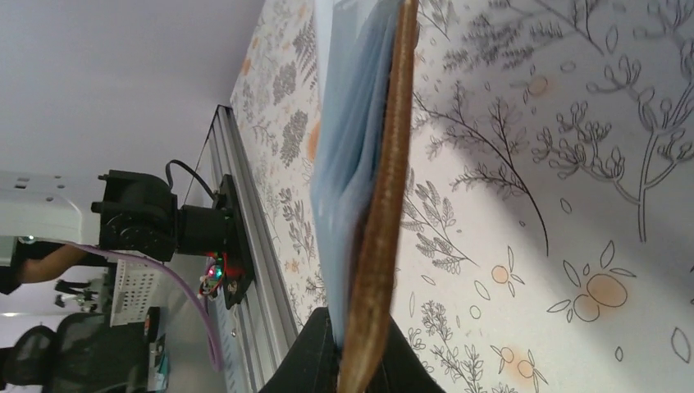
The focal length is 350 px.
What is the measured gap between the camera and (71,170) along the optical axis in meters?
0.649

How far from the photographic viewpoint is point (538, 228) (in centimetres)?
15.2

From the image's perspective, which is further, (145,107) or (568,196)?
(145,107)

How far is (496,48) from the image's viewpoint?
0.610 feet

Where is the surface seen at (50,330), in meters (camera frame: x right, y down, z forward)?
(-1.441, 0.649, 1.693)

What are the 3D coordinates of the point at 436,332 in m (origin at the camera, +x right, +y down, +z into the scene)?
(0.047, 0.072, 0.186)

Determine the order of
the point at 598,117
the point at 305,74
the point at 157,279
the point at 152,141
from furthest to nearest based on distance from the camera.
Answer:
the point at 157,279
the point at 152,141
the point at 305,74
the point at 598,117

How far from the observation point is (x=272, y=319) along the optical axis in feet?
1.107

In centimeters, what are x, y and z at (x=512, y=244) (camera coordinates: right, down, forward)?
(7.6, 2.2, 16.0)

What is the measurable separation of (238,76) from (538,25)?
0.530m

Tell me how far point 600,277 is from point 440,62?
14.8 centimetres

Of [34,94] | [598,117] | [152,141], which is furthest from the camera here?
[152,141]

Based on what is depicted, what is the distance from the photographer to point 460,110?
198mm

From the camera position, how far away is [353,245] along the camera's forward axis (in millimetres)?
69

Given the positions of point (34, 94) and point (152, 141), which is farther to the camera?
point (152, 141)

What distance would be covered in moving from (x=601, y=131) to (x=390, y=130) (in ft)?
0.373

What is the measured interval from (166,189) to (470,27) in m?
0.368

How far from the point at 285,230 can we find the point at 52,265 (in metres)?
1.209

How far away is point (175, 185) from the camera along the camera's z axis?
74.0 cm

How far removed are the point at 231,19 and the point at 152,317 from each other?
63.9 centimetres

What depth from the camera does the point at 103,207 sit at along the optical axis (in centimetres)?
35.4

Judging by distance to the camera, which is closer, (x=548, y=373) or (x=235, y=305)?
(x=548, y=373)

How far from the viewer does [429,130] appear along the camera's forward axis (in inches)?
8.48
